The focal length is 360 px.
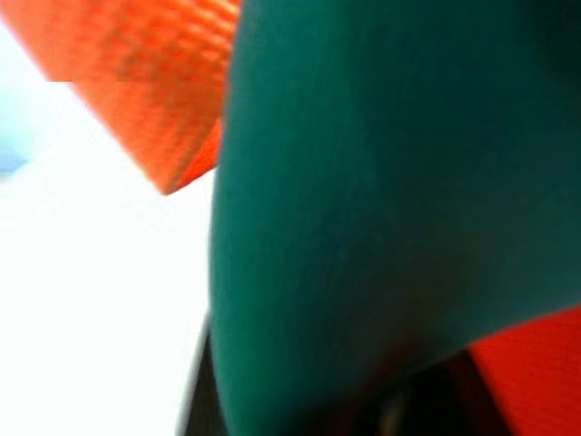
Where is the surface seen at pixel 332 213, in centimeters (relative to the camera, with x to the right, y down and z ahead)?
(0.7, -0.1, 5.5)

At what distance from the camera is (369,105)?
0.168ft

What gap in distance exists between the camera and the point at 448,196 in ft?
0.179

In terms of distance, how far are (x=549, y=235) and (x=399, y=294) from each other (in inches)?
1.00

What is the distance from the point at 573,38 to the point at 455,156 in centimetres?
2.1

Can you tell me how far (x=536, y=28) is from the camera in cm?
4.6

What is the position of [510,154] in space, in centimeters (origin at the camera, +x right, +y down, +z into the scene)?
(3.3, -0.9, 5.3)

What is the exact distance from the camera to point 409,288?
0.060 meters

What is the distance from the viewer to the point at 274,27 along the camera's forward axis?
1.88 inches

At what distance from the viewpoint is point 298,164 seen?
0.052 meters

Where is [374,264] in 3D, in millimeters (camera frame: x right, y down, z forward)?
(14, 8, 58)

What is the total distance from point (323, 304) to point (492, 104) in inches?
1.54

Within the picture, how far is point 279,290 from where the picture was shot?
0.056 m

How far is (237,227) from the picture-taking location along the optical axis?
0.053 m

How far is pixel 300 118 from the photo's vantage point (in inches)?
2.01

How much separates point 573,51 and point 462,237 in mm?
29

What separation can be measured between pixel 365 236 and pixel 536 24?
36mm
